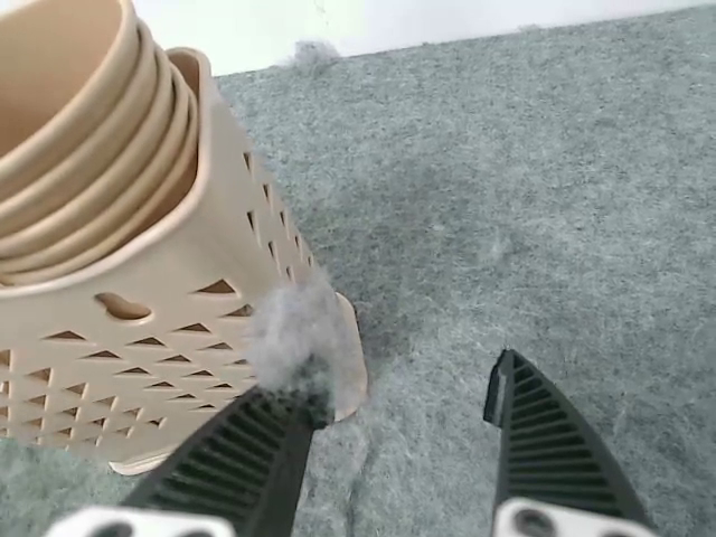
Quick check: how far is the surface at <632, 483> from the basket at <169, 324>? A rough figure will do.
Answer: Approx. 19 centimeters.
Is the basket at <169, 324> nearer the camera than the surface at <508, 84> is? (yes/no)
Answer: Yes.
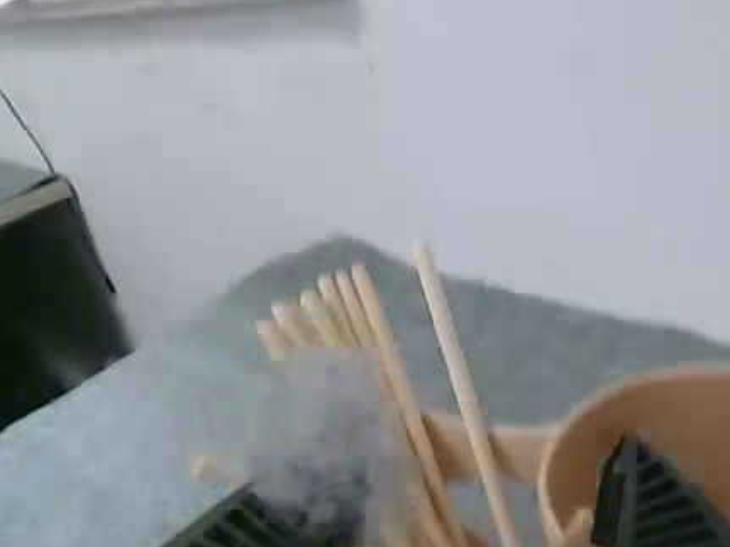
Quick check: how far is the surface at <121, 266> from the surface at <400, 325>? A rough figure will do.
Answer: Approx. 74 centimeters.
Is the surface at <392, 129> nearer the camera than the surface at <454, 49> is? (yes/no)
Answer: No.
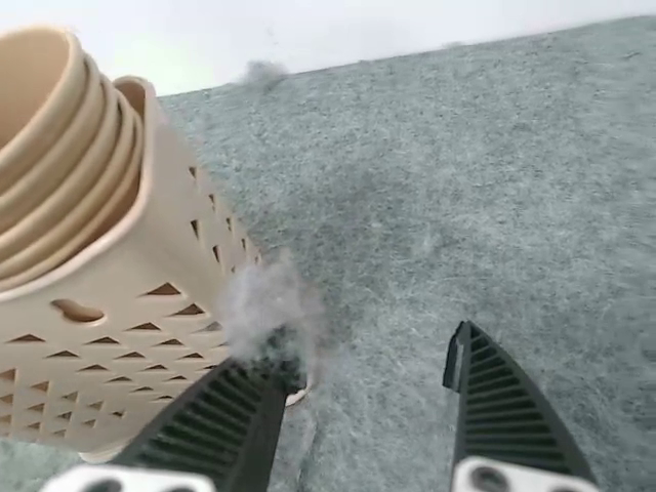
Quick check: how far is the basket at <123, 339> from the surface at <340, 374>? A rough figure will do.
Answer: Approx. 12 centimeters.
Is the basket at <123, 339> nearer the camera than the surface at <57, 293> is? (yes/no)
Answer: No.
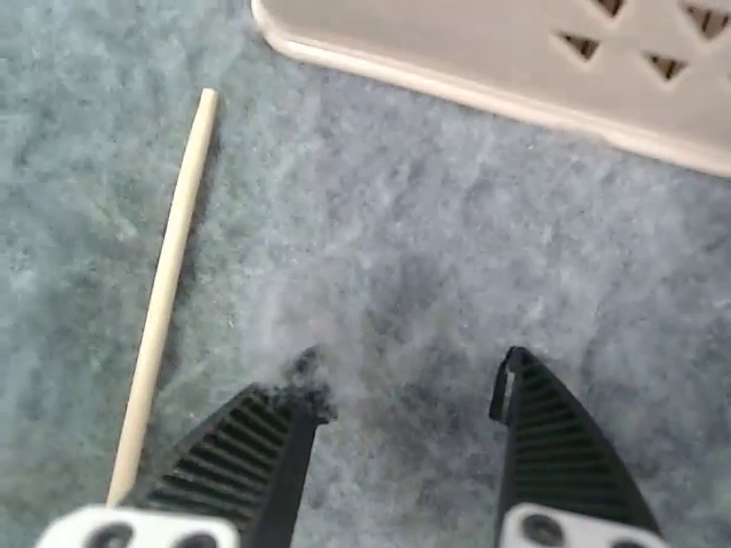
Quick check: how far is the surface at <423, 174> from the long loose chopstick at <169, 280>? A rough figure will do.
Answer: Approx. 7 centimeters.
